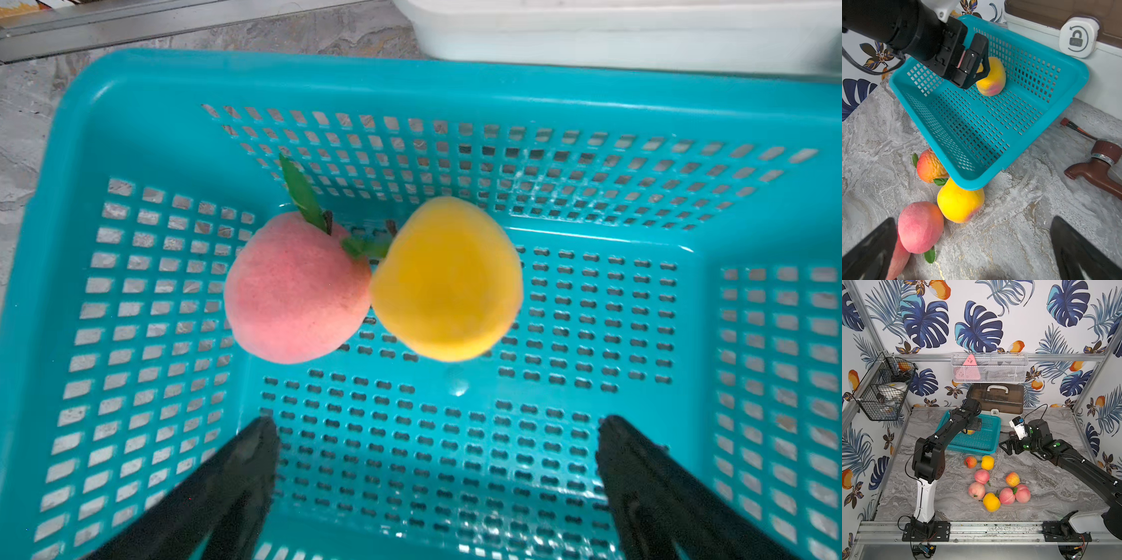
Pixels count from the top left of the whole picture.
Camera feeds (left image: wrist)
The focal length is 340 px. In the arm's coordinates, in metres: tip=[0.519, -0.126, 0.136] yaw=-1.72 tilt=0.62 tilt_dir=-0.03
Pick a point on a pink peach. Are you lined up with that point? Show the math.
Pink peach: at (293, 289)
Spot straight below the gripper: (456, 362)
Error right in the picture ≈ -0.071 m
Error up in the picture ≈ 0.041 m
Picture right, in the arm's axes = (cos(yaw), sin(yaw)) = (cos(-1.72), sin(-1.72)) = (-0.149, -0.989)
Picture up, in the arm's axes = (-sin(yaw), cos(yaw)) = (0.989, -0.149)
Move = error right × picture right + error up × picture up = -0.071 × (-0.149, -0.989) + 0.041 × (0.989, -0.149) = (0.051, 0.064) m
Goal = tip + move = (0.519, -0.126) + (0.051, 0.064) = (0.570, -0.062) m
Length of the move = √(0.051² + 0.064²) = 0.082 m
Lined up (within 0.02 m)? 0.082 ≥ 0.02, so no
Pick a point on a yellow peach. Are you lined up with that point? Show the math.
Yellow peach: at (445, 280)
Spot straight below the gripper: (456, 362)
Error right in the picture ≈ 0.000 m
Error up in the picture ≈ 0.043 m
Picture right, in the arm's axes = (cos(yaw), sin(yaw)) = (cos(-1.72), sin(-1.72)) = (-0.149, -0.989)
Picture up, in the arm's axes = (-sin(yaw), cos(yaw)) = (0.989, -0.149)
Move = error right × picture right + error up × picture up = 0.000 × (-0.149, -0.989) + 0.043 × (0.989, -0.149) = (0.043, -0.006) m
Goal = tip + move = (0.519, -0.126) + (0.043, -0.006) = (0.562, -0.132) m
Length of the move = √(0.043² + (-0.006)²) = 0.043 m
Lined up (within 0.02 m)? 0.043 ≥ 0.02, so no
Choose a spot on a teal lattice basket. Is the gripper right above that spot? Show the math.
Teal lattice basket: at (486, 87)
Spot straight below the gripper: (456, 362)
Error right in the picture ≈ 0.016 m
Error up in the picture ≈ 0.106 m
Picture right, in the arm's axes = (cos(yaw), sin(yaw)) = (cos(-1.72), sin(-1.72)) = (-0.149, -0.989)
Picture up, in the arm's axes = (-sin(yaw), cos(yaw)) = (0.989, -0.149)
Move = error right × picture right + error up × picture up = 0.016 × (-0.149, -0.989) + 0.106 × (0.989, -0.149) = (0.102, -0.032) m
Goal = tip + move = (0.519, -0.126) + (0.102, -0.032) = (0.621, -0.158) m
Length of the move = √(0.102² + (-0.032)²) = 0.107 m
Lined up (within 0.02 m)? 0.107 ≥ 0.02, so no
